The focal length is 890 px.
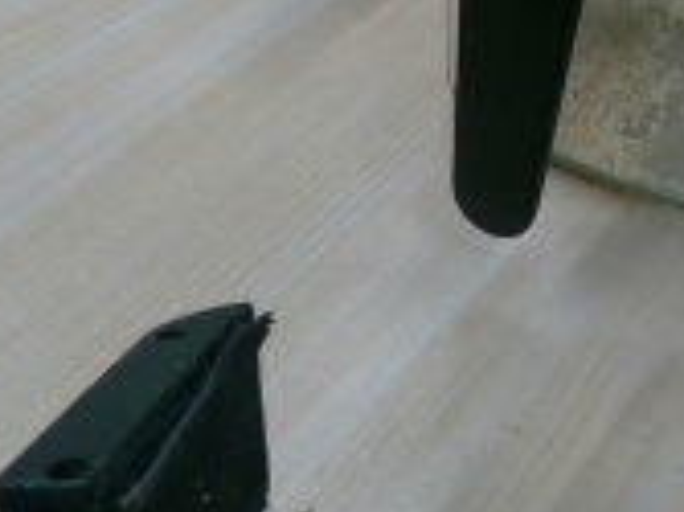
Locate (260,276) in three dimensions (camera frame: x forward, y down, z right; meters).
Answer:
(0.172, 0.004, -0.014)

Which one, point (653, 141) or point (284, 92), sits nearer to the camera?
point (653, 141)

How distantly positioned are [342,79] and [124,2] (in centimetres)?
6.1

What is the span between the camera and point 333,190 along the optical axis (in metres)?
0.184

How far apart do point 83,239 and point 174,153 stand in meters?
0.027

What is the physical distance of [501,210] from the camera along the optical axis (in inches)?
5.68

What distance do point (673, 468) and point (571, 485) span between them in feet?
0.057

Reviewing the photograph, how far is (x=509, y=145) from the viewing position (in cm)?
13.5

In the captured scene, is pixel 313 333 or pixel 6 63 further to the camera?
pixel 6 63

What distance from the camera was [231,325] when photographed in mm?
94

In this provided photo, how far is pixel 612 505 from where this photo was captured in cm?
13.5

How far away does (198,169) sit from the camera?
19.2cm

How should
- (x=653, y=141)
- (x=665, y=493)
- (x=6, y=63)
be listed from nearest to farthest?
1. (x=665, y=493)
2. (x=653, y=141)
3. (x=6, y=63)

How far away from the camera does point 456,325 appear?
161mm

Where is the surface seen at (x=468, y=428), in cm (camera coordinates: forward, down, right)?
(14.7, 2.9, 2.1)

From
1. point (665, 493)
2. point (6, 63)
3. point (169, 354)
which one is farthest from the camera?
point (6, 63)

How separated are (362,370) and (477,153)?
0.143ft

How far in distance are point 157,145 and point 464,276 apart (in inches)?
2.86

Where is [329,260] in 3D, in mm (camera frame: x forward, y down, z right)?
(173, 1, -2)

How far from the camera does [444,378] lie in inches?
6.06

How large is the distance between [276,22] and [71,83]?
0.048m

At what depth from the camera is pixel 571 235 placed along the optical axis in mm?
170

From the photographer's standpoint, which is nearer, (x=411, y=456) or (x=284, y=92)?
(x=411, y=456)
